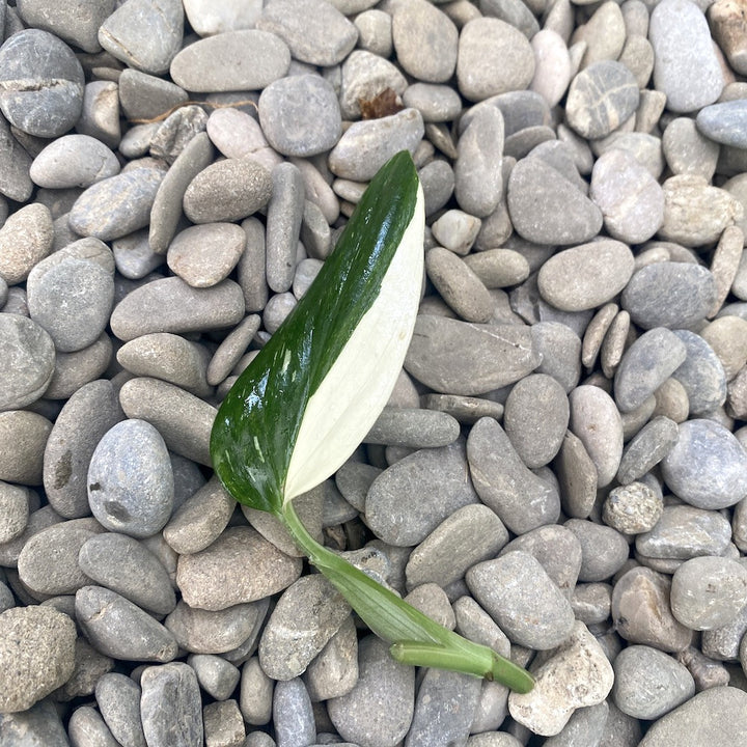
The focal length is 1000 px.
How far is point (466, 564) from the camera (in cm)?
34.5
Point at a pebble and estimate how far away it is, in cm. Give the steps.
Pixel: (469, 355)
Edge pixels: (407, 354), (540, 358)
Apparent size = sqrt((540 - 407)^2 + (358 - 354)^2) = 133 px
Physical size: about 4.9 cm
Depth = focal length * physical size / apparent size = 1000 * 4.9 / 133 = 36.8 cm
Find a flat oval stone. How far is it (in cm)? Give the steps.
Pixel: (176, 308)
Edge pixels: (111, 315), (243, 301)
Apparent size = sqrt((243 - 111)^2 + (315 - 301)^2) = 133 px
Physical size: about 4.6 cm
Depth = focal length * physical size / apparent size = 1000 * 4.6 / 133 = 34.6 cm
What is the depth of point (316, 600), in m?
0.325
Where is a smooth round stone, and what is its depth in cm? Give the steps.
Pixel: (131, 479)
Edge pixels: (129, 420), (134, 536)
Apparent size = sqrt((134 - 129)^2 + (536 - 420)^2) = 116 px
Physical size: about 3.7 cm
Depth = focal length * physical size / apparent size = 1000 * 3.7 / 116 = 31.9 cm
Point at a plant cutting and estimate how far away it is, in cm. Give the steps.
Pixel: (343, 405)
Edge pixels: (381, 168), (397, 658)
Apparent size = sqrt((397 - 381)^2 + (658 - 168)^2) = 490 px
Physical size: about 15.8 cm
Depth = focal length * physical size / apparent size = 1000 * 15.8 / 490 = 32.2 cm
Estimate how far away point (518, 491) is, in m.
0.352
